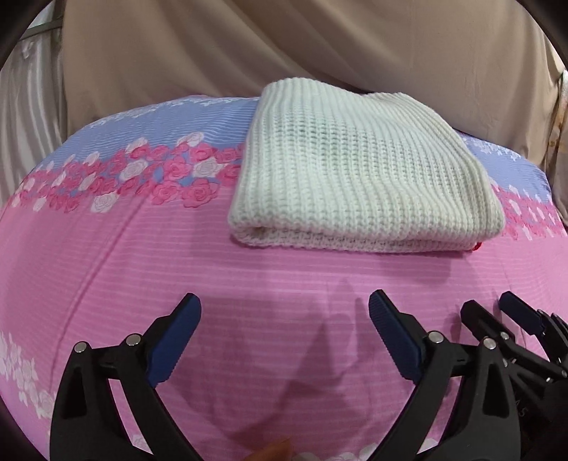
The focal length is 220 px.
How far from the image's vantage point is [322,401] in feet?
0.30

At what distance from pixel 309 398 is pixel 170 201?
192 mm

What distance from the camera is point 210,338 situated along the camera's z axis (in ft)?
0.38

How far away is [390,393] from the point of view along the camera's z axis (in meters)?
0.09

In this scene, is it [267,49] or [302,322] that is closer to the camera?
[302,322]

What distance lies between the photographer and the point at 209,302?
130 millimetres

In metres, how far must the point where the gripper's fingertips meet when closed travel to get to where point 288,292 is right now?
0.008

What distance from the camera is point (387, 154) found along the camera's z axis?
0.459ft

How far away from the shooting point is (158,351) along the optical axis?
0.215 feet

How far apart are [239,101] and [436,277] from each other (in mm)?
364

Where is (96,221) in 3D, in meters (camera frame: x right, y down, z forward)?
(-0.190, -0.014, 0.168)

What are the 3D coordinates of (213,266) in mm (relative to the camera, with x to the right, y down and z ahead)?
(-46, 23, 146)

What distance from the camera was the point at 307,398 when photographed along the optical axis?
0.09 metres

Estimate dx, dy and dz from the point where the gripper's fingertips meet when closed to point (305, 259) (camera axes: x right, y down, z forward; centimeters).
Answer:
(1.8, -1.7, 2.2)

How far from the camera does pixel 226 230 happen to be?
0.17m

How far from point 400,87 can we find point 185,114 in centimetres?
42.6

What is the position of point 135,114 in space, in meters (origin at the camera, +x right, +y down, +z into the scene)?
(-0.291, -0.241, 0.320)

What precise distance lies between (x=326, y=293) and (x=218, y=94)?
19.99 inches

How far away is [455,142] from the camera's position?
0.458 ft

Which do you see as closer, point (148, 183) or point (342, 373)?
point (342, 373)

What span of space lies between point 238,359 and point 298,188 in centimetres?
10.5

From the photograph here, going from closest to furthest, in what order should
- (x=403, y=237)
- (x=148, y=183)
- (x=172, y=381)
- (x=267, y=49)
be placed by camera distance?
1. (x=172, y=381)
2. (x=403, y=237)
3. (x=148, y=183)
4. (x=267, y=49)

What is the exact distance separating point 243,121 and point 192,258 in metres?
0.22

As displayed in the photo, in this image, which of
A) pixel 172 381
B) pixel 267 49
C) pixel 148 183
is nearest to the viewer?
pixel 172 381

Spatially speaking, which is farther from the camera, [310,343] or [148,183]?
[148,183]

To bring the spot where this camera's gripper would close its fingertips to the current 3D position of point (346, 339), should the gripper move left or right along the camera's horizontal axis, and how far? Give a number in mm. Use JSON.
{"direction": "right", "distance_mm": 40}

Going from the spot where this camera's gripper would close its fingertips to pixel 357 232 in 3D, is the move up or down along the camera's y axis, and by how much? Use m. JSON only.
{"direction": "up", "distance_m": 0.036}
